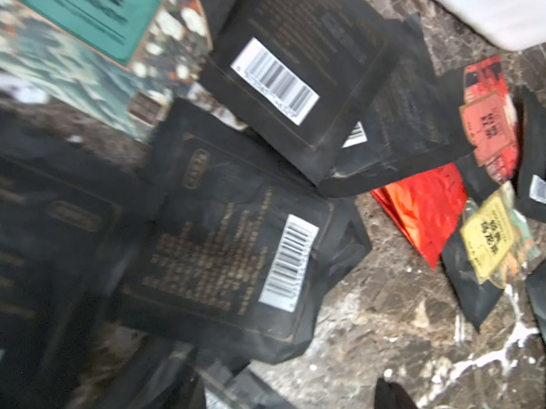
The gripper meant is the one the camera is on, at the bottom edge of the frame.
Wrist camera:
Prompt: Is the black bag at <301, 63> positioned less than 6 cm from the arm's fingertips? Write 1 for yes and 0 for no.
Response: 0

